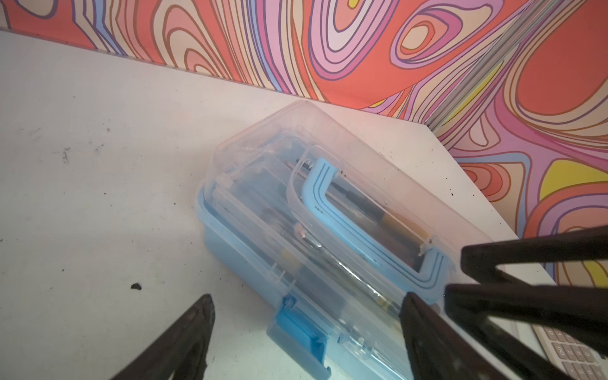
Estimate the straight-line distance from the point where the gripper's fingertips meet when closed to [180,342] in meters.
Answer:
0.047

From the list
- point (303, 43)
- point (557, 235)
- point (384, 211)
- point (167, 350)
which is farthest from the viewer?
point (303, 43)

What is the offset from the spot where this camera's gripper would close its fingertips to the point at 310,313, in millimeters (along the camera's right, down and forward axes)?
(4, 39, 67)

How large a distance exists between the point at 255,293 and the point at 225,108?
28.8cm

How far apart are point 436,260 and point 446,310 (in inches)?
3.04

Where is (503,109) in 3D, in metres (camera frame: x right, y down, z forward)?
(0.539, -0.196, 0.581)

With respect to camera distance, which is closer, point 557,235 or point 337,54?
point 557,235

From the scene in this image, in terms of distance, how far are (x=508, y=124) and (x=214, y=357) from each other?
2.585ft

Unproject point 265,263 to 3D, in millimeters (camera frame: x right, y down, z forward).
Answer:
(-32, 57, 167)

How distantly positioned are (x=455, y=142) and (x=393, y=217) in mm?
631

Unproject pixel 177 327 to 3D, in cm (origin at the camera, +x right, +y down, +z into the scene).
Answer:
(-4.5, 4.6, 7.5)

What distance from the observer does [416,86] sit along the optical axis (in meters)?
0.622

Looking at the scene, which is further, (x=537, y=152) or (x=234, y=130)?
(x=537, y=152)

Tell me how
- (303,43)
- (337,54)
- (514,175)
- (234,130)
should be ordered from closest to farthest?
(234,130), (303,43), (337,54), (514,175)

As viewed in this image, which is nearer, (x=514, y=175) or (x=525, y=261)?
(x=525, y=261)

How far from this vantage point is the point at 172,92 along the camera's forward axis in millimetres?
344

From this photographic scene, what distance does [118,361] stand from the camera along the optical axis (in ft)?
0.520

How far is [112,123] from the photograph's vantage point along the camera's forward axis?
27.1 cm

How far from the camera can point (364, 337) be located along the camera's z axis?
15.4 centimetres

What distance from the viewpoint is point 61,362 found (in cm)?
14.8

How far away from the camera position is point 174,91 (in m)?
0.348

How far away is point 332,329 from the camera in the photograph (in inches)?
6.24

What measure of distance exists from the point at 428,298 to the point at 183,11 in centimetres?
50.2

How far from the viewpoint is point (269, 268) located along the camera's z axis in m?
0.166

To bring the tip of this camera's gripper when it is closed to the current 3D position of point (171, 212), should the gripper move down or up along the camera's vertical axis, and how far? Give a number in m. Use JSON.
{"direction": "up", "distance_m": 0.024}

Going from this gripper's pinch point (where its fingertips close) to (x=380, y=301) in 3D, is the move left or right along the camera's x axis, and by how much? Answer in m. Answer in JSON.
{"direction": "right", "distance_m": 0.052}

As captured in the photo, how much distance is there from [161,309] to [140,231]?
0.076 meters
